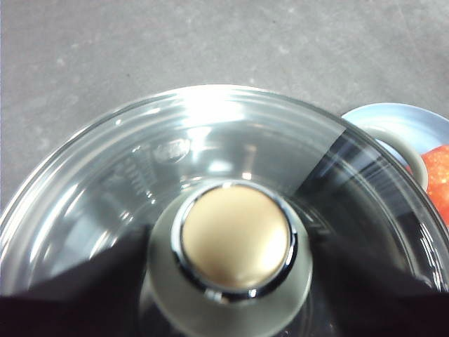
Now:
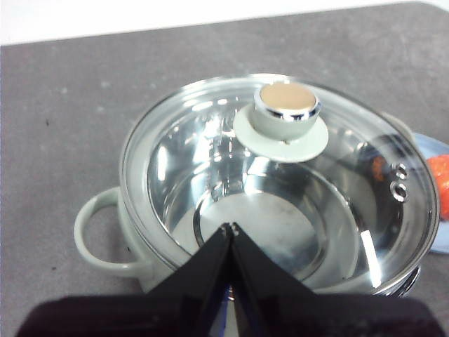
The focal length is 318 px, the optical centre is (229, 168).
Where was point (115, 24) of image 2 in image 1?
out of view
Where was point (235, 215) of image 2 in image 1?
hidden
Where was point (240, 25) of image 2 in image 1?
out of view
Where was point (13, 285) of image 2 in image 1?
out of view
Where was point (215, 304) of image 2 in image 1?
on the gripper
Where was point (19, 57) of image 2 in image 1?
out of view
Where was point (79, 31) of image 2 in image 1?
out of view
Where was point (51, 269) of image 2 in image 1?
out of view
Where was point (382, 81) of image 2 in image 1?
[364, 18]
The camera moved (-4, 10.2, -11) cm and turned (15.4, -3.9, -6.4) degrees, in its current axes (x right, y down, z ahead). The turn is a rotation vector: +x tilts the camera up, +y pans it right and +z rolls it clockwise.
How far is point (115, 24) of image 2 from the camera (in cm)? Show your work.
Match in image 1: out of view, so can't triangulate
Depth by eye ≈ 68.9 cm
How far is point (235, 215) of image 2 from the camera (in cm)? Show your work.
Match in image 1: hidden, so can't triangulate
Depth by eye ≈ 36.7 cm
